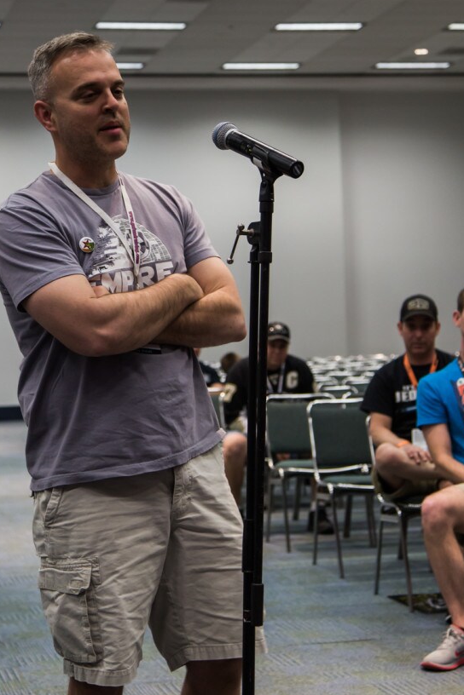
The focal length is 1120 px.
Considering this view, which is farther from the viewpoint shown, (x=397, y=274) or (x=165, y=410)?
(x=397, y=274)

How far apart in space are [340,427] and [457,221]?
554 inches

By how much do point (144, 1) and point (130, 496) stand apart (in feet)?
38.6

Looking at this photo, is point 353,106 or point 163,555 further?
point 353,106

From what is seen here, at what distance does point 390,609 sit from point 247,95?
14581 millimetres

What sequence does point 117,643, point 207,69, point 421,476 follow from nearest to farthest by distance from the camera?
1. point 117,643
2. point 421,476
3. point 207,69

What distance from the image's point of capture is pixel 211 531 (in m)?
2.11

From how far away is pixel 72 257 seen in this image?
6.72 ft

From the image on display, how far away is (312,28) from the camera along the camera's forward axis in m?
14.6

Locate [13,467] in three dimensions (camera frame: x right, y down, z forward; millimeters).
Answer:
(-2232, 1223, 11385)

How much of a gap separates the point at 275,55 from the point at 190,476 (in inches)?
583

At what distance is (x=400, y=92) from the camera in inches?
757

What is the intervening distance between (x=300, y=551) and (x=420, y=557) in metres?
0.74

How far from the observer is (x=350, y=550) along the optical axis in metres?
6.38

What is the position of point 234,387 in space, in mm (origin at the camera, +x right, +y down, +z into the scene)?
(19, 256, 7199)

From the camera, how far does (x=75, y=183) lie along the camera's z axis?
2143 mm

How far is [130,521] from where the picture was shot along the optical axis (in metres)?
2.03

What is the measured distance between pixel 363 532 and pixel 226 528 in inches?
198

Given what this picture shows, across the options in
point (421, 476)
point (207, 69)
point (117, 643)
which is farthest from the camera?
point (207, 69)

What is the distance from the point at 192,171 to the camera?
18197 mm

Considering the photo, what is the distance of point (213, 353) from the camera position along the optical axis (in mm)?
18133

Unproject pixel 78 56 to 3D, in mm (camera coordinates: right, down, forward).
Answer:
(-287, -545, 2108)

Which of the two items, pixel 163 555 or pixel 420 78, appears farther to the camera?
pixel 420 78
